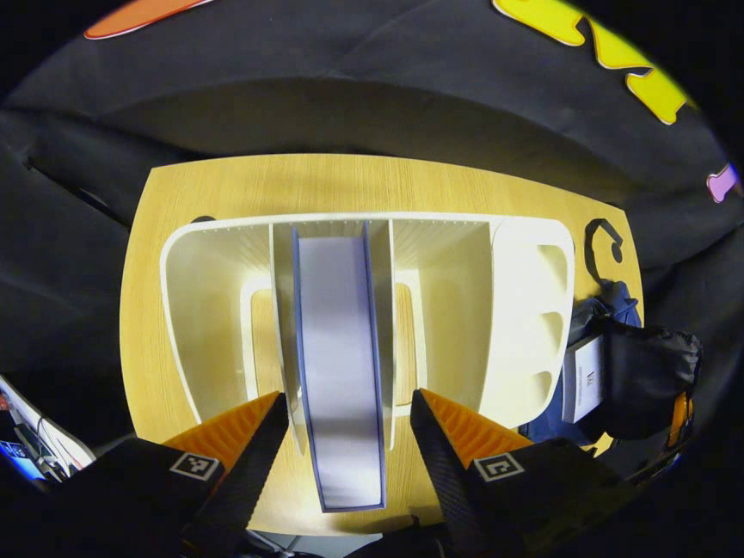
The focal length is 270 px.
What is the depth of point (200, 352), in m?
0.203
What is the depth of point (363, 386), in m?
0.116
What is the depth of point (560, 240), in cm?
19.6
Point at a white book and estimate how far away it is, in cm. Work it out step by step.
Location: (336, 319)
Endpoints: (299, 372), (378, 366)
Size in pixels = √((378 − 299)² + (372 − 366)²) = 79 px
Actual size ≈ 3.6 cm
Depth = focal length × actual size / size in pixels = 270 × 3.6 / 79 = 12.3 cm
